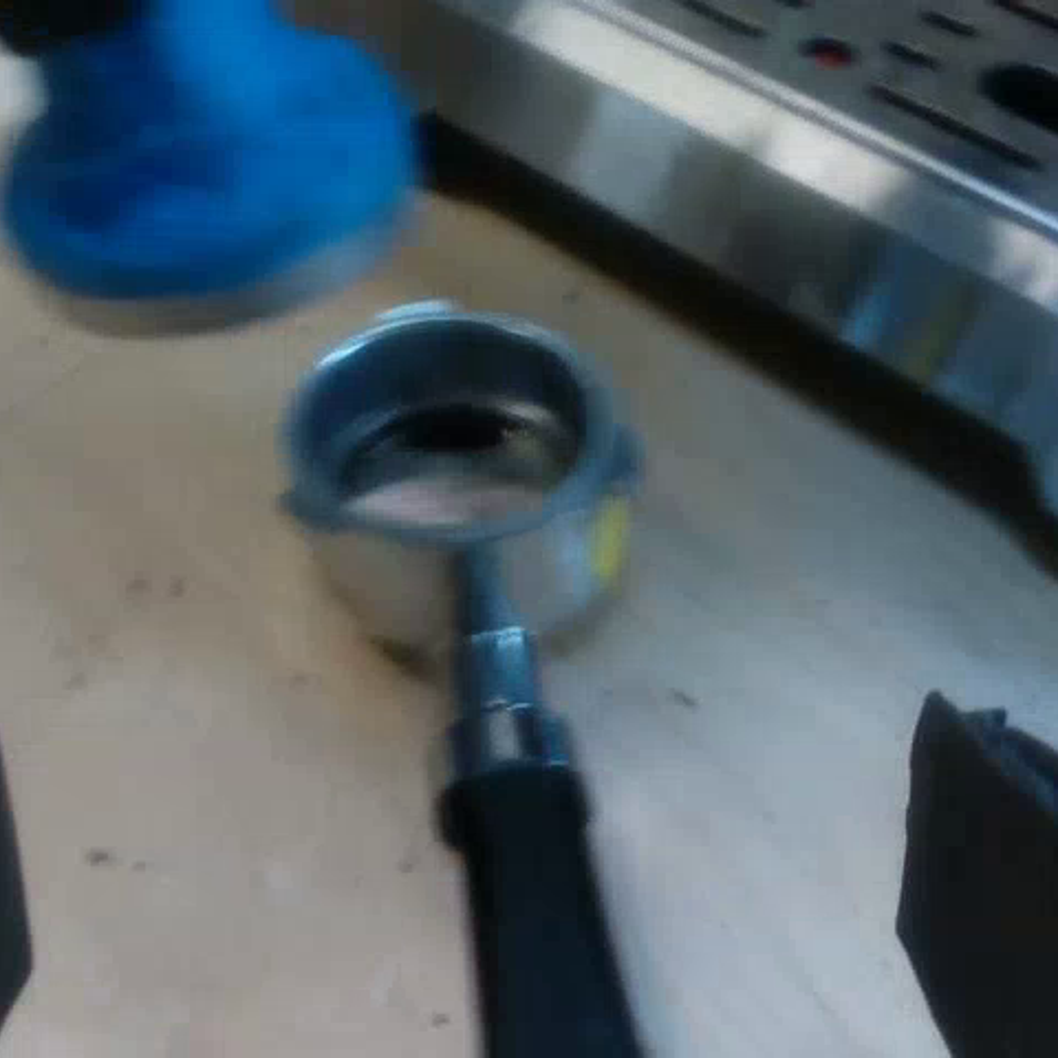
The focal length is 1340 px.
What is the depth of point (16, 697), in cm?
24.2
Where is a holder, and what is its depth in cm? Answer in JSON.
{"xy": [459, 477], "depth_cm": 25.5}
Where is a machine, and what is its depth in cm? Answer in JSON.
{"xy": [876, 199], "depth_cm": 25.2}
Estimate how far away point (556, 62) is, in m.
0.284
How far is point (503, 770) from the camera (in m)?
0.206
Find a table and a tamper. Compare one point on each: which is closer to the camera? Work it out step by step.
Table: pixel (60, 620), depth ≈ 25.2 cm
Tamper: pixel (203, 155), depth ≈ 14.0 cm
Compare the depths: 14.0 < 25.2
Closer to the camera: tamper
